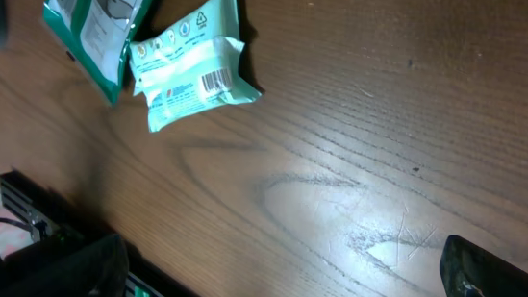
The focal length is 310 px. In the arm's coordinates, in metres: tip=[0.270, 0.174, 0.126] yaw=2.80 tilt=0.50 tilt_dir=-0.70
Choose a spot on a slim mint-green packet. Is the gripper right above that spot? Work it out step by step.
Slim mint-green packet: pixel (95, 7)
Spot straight below the gripper: (373, 154)
Gap right in the picture ~ -0.250 m
Gap up in the picture ~ 0.110 m
Picture right, in the arm's axes = (cos(yaw), sin(yaw)) = (cos(2.80), sin(2.80)) = (-0.942, 0.335)
Picture up, in the arm's axes = (-sin(yaw), cos(yaw)) = (-0.335, -0.942)
Move = gap right * picture right + gap up * picture up = -0.250 * (-0.942, 0.335) + 0.110 * (-0.335, -0.942) = (0.199, -0.187) m
Goal = tip + move = (0.270, 0.174) + (0.199, -0.187) = (0.469, -0.013) m
Length of the move = sqrt(0.199**2 + (-0.187)**2) = 0.273 m
Lined up (within 0.02 m)? 0.273 >= 0.02, so no
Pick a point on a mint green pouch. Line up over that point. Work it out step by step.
Mint green pouch: pixel (183, 63)
Spot straight below the gripper: (373, 154)
Gap right in the picture ~ -0.146 m
Gap up in the picture ~ 0.061 m
Picture right, in the arm's axes = (cos(yaw), sin(yaw)) = (cos(2.80), sin(2.80)) = (-0.942, 0.335)
Picture up, in the arm's axes = (-sin(yaw), cos(yaw)) = (-0.335, -0.942)
Move = gap right * picture right + gap up * picture up = -0.146 * (-0.942, 0.335) + 0.061 * (-0.335, -0.942) = (0.117, -0.106) m
Goal = tip + move = (0.270, 0.174) + (0.117, -0.106) = (0.387, 0.068) m
Length of the move = sqrt(0.117**2 + (-0.106)**2) = 0.158 m
Lined up before moving (within 0.02 m)? 0.158 >= 0.02, so no
